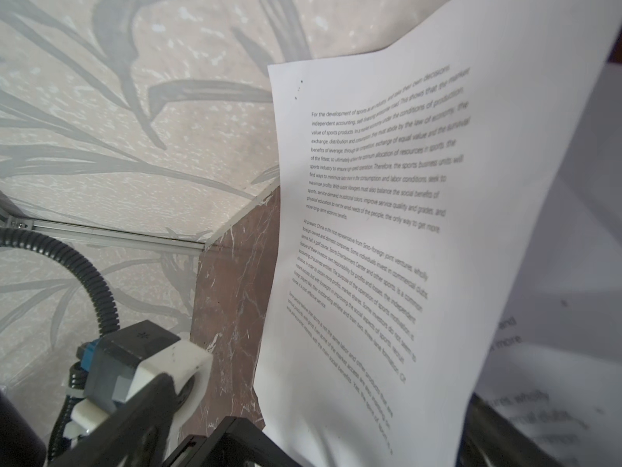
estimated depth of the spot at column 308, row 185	22.8 cm
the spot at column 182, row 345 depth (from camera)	12.6 cm
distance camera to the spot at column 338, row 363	17.0 cm
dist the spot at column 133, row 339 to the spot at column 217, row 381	32.5 cm
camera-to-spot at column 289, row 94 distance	22.2 cm
